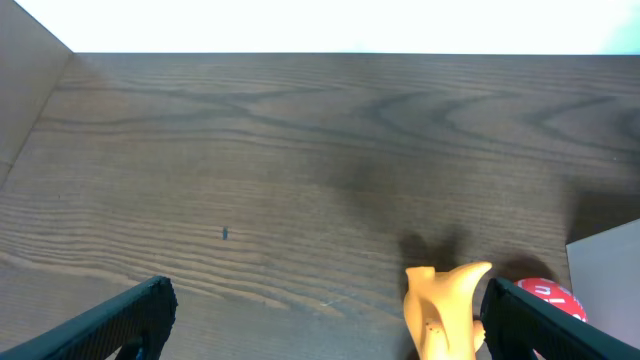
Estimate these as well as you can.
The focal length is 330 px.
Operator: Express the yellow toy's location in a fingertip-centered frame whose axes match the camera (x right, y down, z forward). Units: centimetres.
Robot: 10.1, 9.0, 16.2
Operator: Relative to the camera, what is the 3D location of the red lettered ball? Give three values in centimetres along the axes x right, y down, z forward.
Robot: 18.6, 9.0, 27.2
